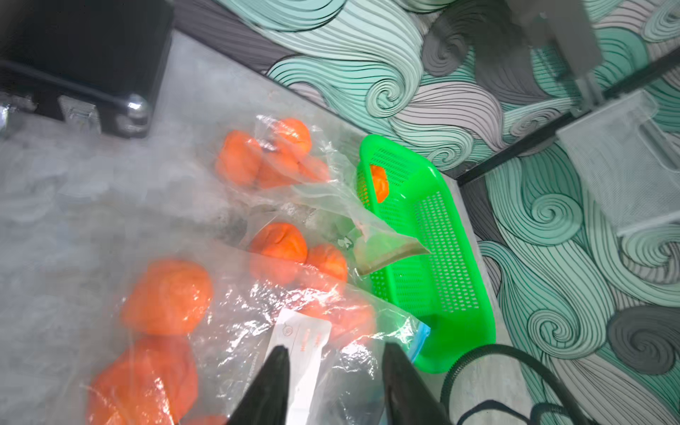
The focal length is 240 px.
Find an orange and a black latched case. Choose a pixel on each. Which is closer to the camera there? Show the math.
Orange: pixel (239, 158), depth ~ 30.5 cm
Black latched case: pixel (83, 52), depth ~ 24.2 cm
Depths: 24.2 < 30.5
Closer to the camera: black latched case
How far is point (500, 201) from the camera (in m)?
0.785
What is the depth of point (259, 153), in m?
0.319
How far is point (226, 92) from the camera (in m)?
0.408
